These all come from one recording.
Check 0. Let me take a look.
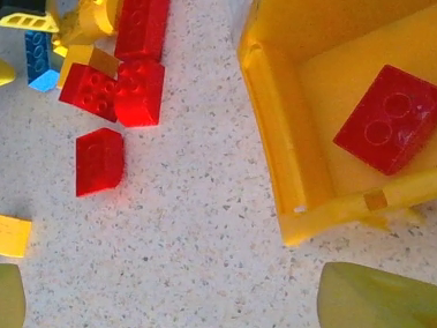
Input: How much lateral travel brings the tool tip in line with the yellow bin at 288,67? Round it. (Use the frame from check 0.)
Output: Compared with the fingertips, the yellow bin at 288,67 sits off to the side by 0.07 m to the right.
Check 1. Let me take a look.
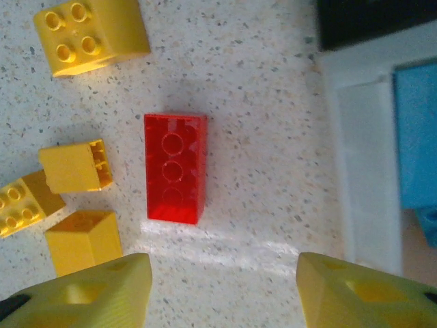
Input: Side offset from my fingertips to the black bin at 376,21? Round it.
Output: The arm's lateral step to align the jaws with the black bin at 376,21 is 0.06 m to the right.
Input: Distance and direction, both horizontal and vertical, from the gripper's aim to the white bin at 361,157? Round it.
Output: Getting the TCP in line with the white bin at 361,157 takes 0.06 m to the right and 0.03 m up.
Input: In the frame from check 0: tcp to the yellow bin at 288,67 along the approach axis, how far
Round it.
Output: The approach-axis offset between the TCP and the yellow bin at 288,67 is 0.19 m.
